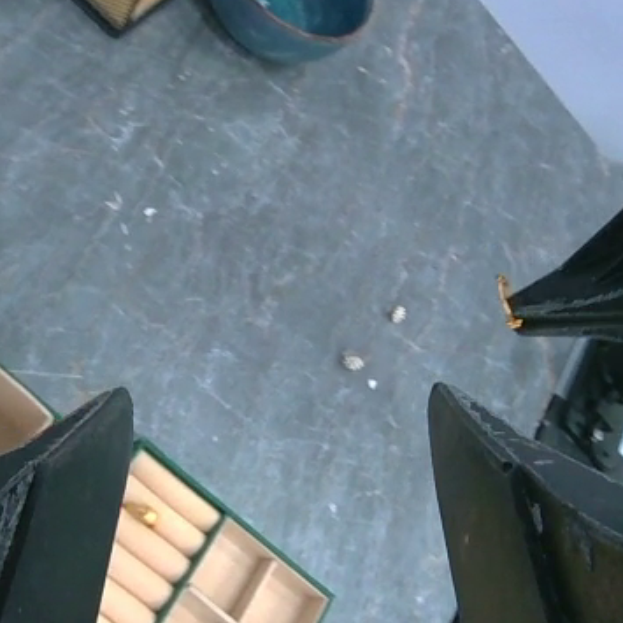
### Does the distance from the fingertips to the insert tray at [307, 594], in a straight line, come to more than 80 centimetres?
No.

### Would shifting the pale stud to the right be the way to align it with the stationary gripper?
No.

### Should the insert tray at [307, 594] go down or up in the frame in order to reach the pale stud?
Up.

### Would the gripper's fingertips be past the pale stud after a 13 centimetres push forward?
No.

